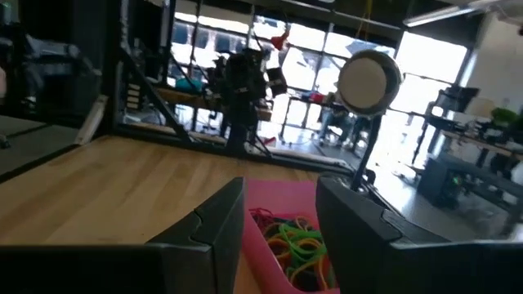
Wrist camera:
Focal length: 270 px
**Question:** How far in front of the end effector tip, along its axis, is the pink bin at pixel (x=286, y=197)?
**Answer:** 0.349 m more.

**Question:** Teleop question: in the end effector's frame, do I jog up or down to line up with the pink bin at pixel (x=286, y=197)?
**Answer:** It's down.

